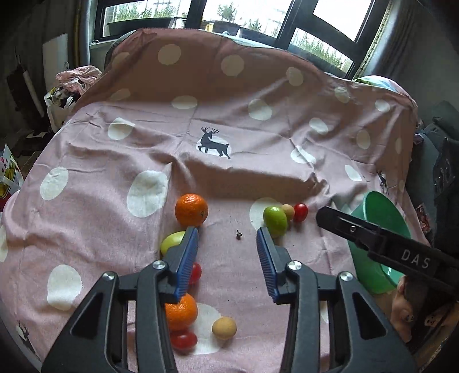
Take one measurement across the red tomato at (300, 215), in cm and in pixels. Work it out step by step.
Real size ≈ 3.1 cm
Edges: (300, 223), (301, 203)
Size in pixels = √((301 − 300)² + (223 − 203)²) = 20 px
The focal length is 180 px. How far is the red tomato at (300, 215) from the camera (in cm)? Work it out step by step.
Distance = focal length × real size ÷ size in pixels = 180 × 3.1 ÷ 20 = 27.9 cm
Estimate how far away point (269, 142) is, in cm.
37.7
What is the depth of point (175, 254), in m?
0.09
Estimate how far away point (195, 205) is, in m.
0.21
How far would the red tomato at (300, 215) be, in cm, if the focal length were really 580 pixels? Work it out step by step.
Distance = focal length × real size ÷ size in pixels = 580 × 3.1 ÷ 20 = 89.9 cm
